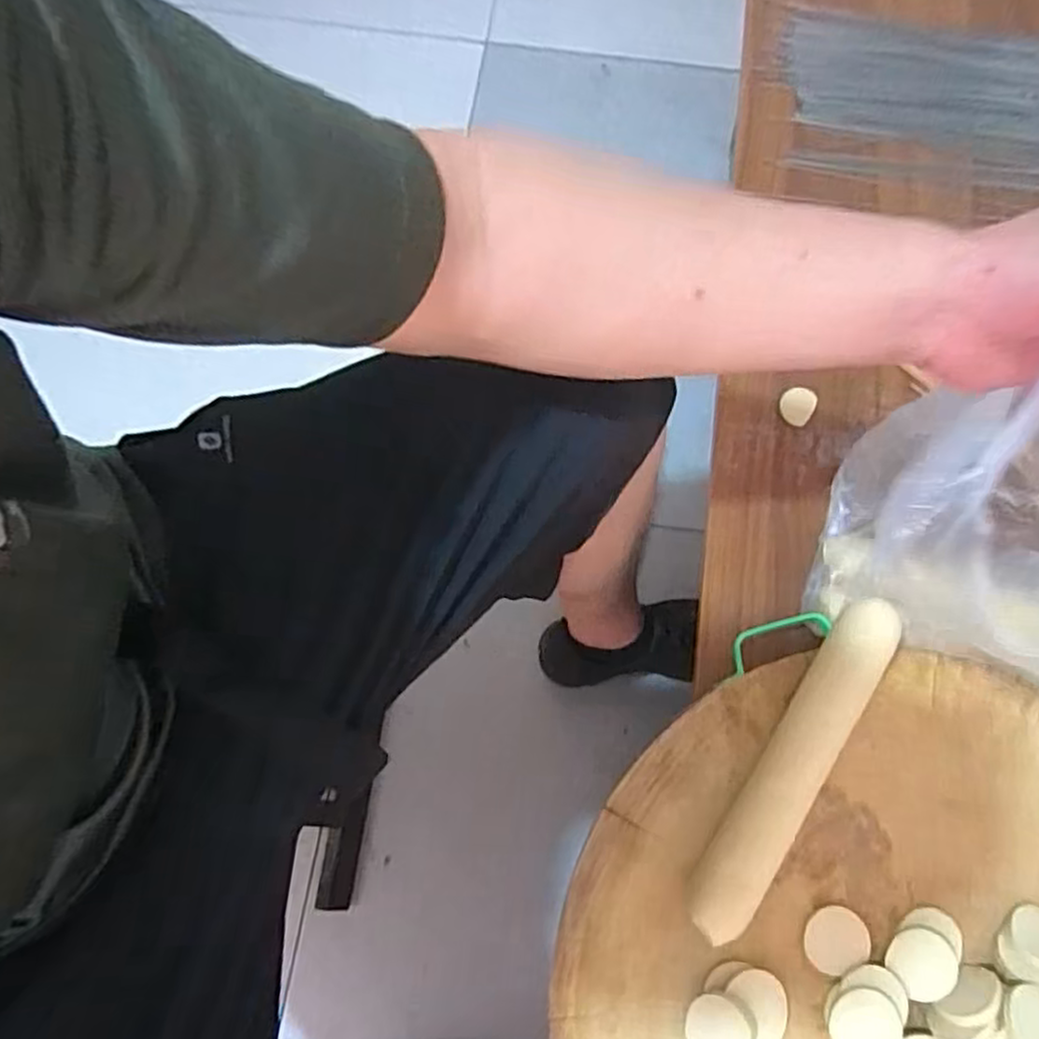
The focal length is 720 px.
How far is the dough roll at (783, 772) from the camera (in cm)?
47.8
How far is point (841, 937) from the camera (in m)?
0.461
